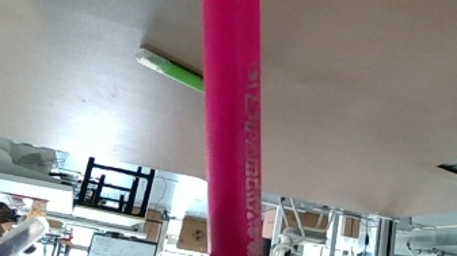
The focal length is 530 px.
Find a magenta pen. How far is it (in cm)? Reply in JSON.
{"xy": [228, 113], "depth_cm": 13.8}
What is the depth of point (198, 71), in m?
0.582
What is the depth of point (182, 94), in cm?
66.6
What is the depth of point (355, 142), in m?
0.748
